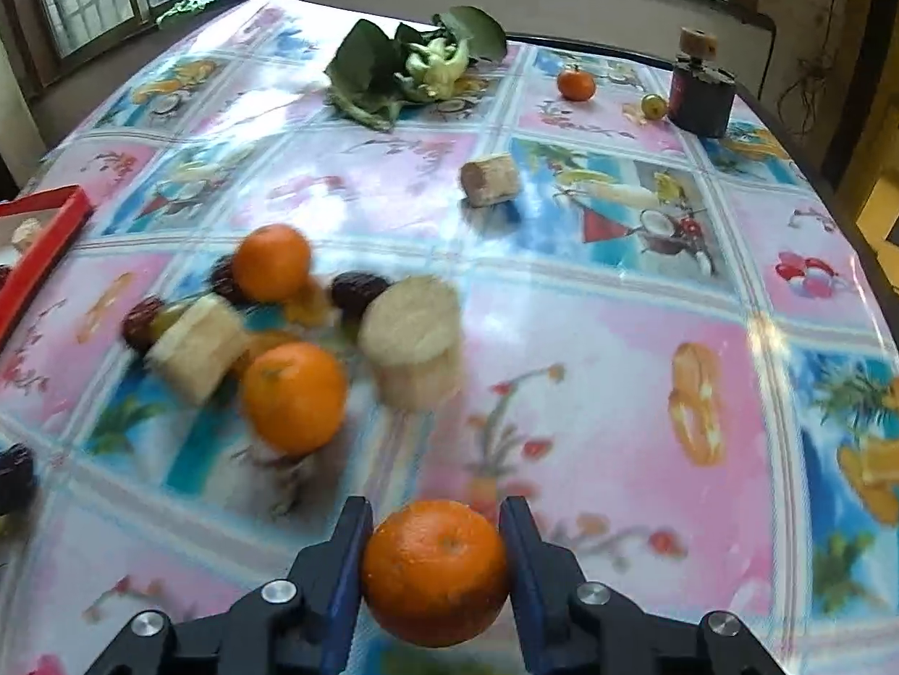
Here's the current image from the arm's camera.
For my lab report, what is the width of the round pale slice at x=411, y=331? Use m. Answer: about 0.032 m
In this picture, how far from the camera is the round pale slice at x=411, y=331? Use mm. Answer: about 137 mm
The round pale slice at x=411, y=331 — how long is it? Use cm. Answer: about 4.5 cm
